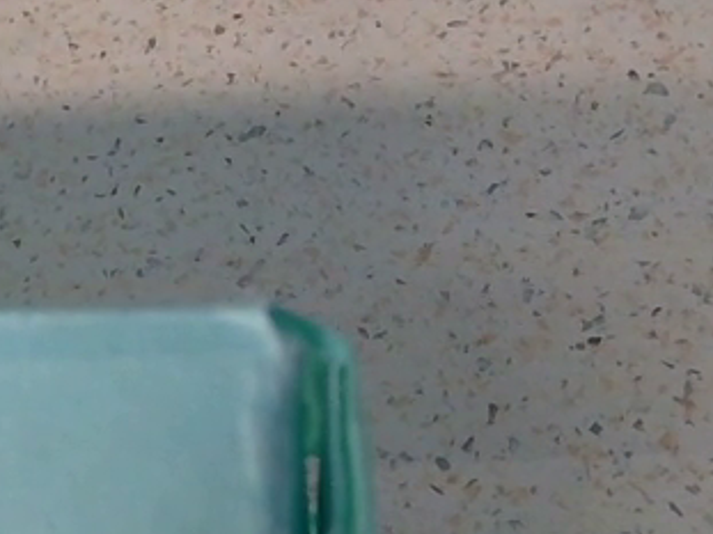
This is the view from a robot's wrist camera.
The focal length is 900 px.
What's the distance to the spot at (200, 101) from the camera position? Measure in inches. 9.8 inches or so.
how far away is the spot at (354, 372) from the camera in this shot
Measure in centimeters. It's 19.6 centimeters away.
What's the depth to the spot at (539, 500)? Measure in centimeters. Maybe 18.6 centimeters.
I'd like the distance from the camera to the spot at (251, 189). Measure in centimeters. Its depth is about 23.3 centimeters.
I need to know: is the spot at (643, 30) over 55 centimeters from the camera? no
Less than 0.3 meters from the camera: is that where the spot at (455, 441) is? yes
